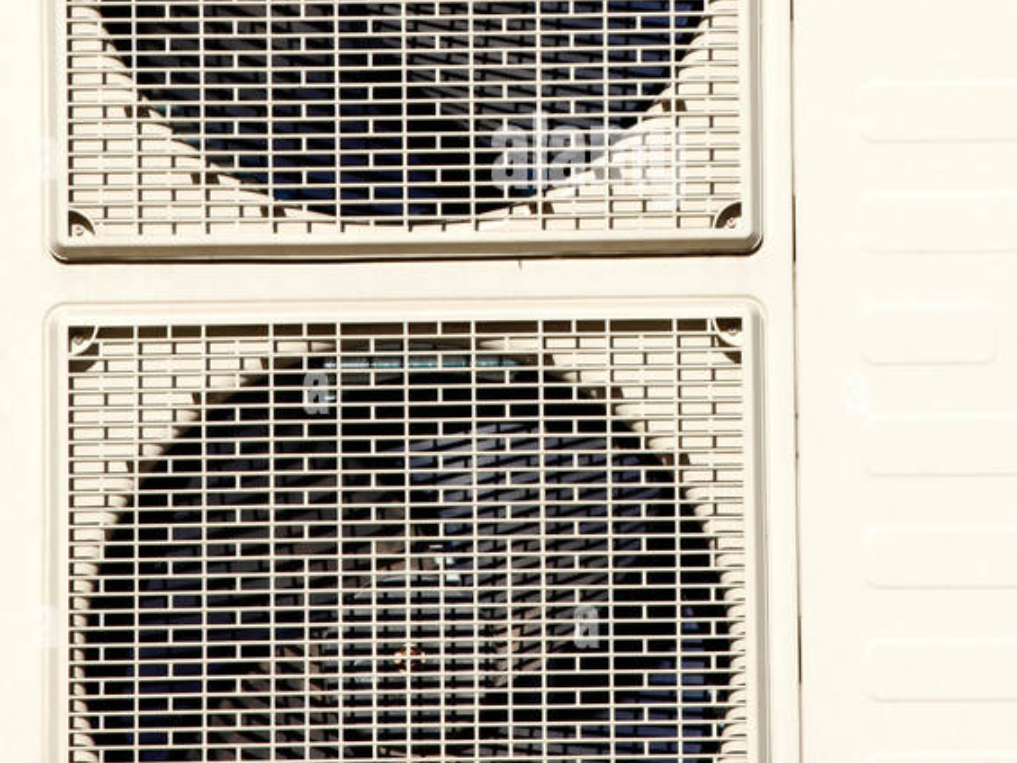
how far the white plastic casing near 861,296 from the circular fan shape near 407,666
Estimated: 43 cm.
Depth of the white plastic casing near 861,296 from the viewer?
It's about 245 cm away.
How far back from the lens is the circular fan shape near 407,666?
Roughly 241 cm.
